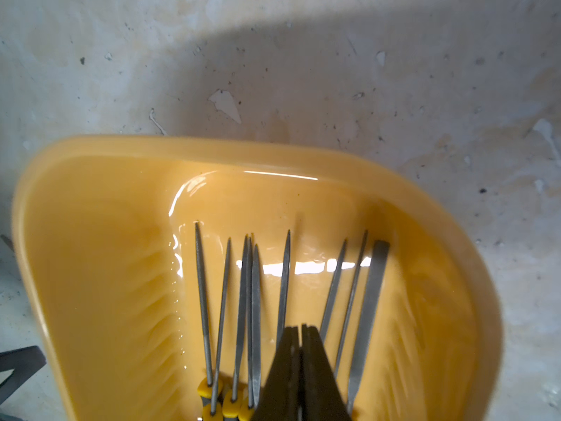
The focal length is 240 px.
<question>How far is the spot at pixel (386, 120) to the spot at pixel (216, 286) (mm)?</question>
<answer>approx 134 mm</answer>
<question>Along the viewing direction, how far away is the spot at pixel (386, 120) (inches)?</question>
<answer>4.2 in.</answer>
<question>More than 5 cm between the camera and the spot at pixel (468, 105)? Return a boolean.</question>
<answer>True</answer>
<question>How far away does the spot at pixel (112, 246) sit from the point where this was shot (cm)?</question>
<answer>It's about 12.4 cm away.</answer>
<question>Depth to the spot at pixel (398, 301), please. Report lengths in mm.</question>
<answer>Its depth is about 123 mm.</answer>
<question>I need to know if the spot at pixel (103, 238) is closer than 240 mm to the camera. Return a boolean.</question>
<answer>True</answer>
